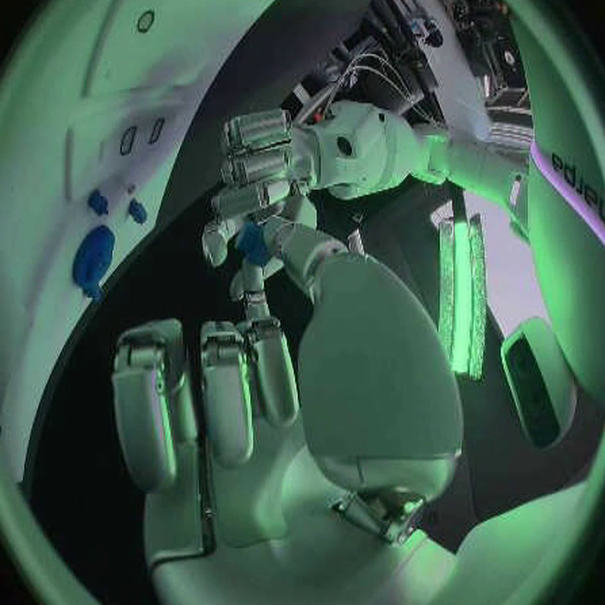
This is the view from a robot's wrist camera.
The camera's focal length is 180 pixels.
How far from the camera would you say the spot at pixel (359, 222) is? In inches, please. ~102.4 in
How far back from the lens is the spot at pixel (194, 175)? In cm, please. ~29.1 cm
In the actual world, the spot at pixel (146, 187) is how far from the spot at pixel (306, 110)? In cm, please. ~145.8 cm
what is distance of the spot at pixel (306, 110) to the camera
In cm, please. ~111.3 cm
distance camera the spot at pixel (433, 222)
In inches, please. ~64.3 in
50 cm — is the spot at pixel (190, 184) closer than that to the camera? yes
